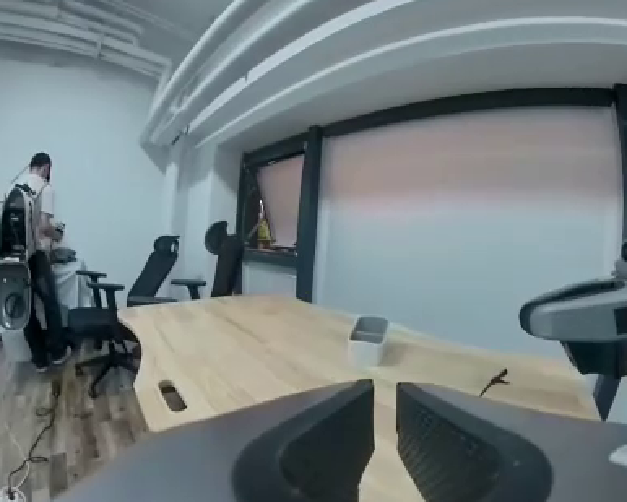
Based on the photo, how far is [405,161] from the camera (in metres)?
1.21

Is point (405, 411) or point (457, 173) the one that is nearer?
point (405, 411)

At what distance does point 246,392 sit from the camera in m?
0.45

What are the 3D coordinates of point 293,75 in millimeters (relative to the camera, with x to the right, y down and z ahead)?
(-167, -1026, 1316)

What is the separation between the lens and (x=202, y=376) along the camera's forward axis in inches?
19.88

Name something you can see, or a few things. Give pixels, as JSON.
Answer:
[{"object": "glasses", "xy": [496, 380]}, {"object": "person", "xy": [43, 200]}]

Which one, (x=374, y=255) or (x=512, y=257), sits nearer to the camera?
(x=512, y=257)

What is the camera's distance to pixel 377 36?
0.88 metres

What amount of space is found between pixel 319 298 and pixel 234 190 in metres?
1.36

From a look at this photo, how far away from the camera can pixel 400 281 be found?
121.3 centimetres

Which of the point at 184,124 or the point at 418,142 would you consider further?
the point at 184,124

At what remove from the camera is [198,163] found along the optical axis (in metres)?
2.47

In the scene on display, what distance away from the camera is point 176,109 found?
2.02 metres

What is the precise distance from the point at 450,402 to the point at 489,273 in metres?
1.07

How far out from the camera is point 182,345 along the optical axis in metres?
0.66

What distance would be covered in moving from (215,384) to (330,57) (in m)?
1.43

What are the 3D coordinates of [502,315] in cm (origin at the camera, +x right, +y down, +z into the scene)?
(79.3, 28.1, 81.6)

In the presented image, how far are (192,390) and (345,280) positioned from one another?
1.15 m
